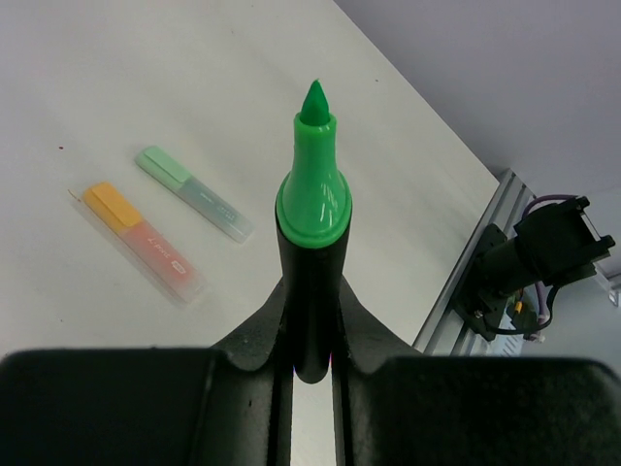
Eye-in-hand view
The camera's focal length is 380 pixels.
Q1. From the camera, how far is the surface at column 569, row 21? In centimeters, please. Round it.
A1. Estimated at 57 centimeters.

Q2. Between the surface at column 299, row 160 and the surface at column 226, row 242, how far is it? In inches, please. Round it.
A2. Looks like 11 inches.

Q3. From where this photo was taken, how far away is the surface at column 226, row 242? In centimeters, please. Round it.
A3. That's 34 centimeters.

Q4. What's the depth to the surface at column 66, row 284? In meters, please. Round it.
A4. Depth: 0.26 meters.

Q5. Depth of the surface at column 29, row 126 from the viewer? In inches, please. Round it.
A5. Maybe 12 inches.

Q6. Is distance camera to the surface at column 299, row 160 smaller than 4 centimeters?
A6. no

